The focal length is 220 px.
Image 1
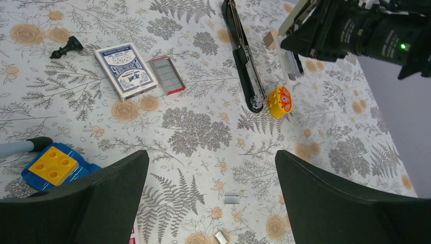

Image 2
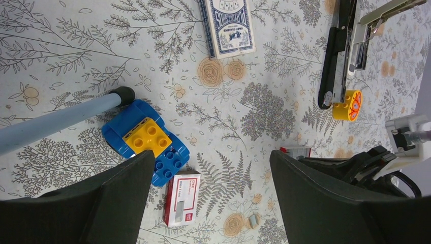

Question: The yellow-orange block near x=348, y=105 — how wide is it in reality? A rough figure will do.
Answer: It measures about 2 inches.

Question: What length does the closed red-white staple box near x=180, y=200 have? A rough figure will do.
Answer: Roughly 3 inches.

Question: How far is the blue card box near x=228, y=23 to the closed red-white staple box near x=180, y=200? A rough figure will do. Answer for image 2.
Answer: It's about 9 inches.

